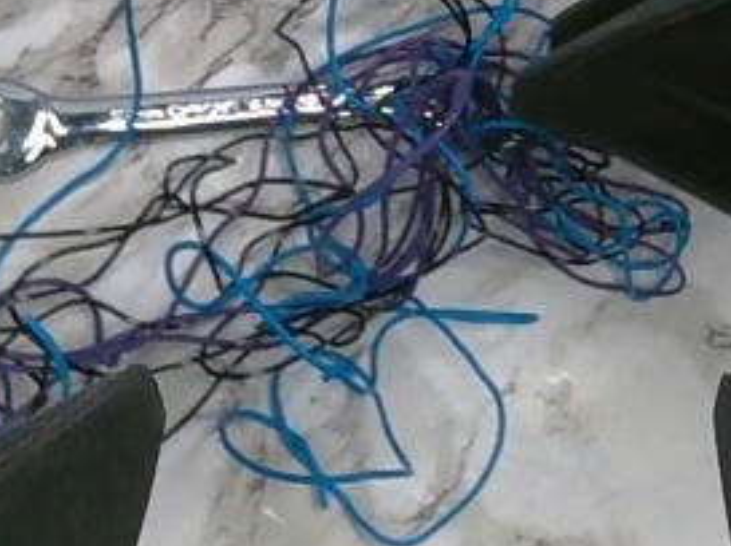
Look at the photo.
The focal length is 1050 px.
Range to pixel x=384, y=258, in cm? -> About 29.2 cm from the camera.
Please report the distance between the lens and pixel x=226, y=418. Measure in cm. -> Looks like 27.5 cm.
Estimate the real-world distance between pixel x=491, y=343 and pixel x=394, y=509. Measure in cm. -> Roughly 5.4 cm in a straight line.
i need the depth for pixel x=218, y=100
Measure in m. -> It's roughly 0.283 m from the lens.
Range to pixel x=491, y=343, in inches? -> Pixel x=491, y=343 sits about 11.7 in away.
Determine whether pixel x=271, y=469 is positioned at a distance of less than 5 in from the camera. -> No
